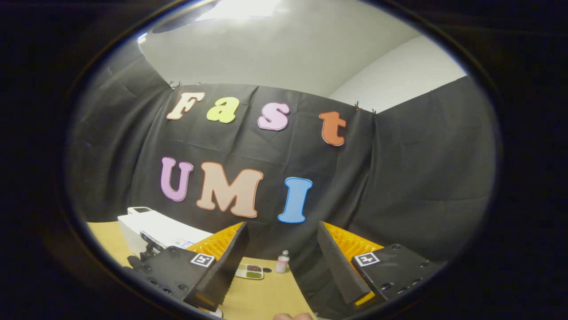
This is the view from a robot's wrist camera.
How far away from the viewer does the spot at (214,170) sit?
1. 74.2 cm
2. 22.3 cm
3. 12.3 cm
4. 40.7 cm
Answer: 1. 74.2 cm
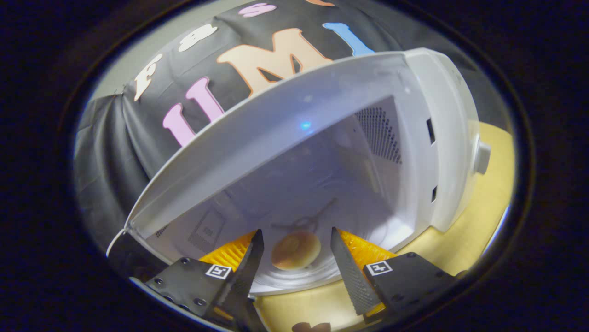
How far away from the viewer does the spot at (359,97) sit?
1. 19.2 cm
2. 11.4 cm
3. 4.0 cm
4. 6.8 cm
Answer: 4. 6.8 cm
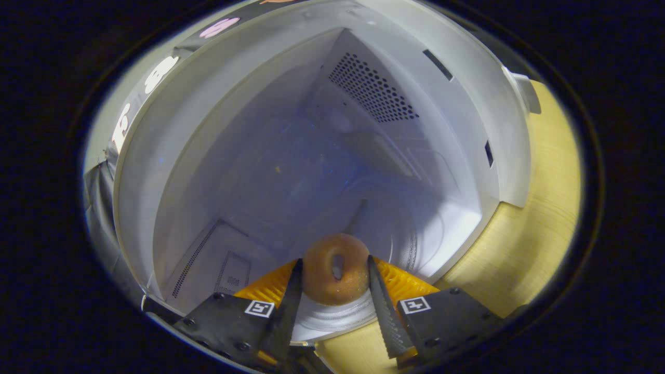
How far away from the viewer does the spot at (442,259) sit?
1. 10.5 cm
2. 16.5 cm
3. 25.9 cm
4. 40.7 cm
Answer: 1. 10.5 cm
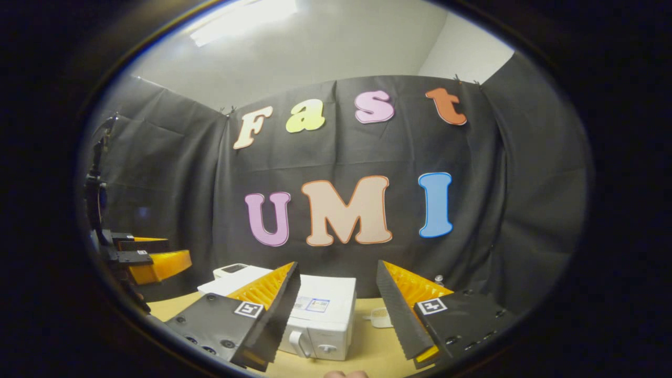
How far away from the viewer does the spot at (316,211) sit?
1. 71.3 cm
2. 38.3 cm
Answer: 1. 71.3 cm
